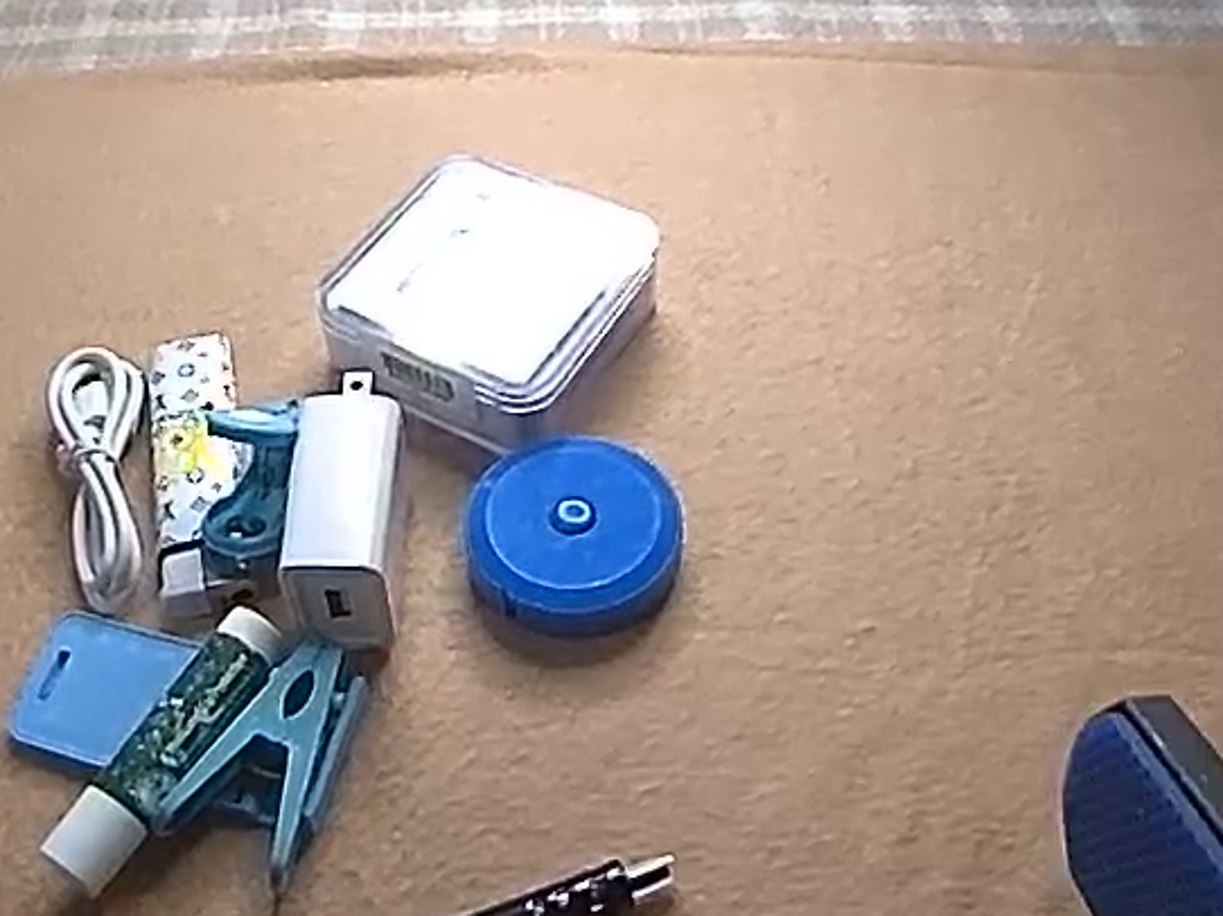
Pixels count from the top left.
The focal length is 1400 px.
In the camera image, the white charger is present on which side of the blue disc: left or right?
Left

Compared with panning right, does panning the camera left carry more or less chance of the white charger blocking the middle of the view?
More

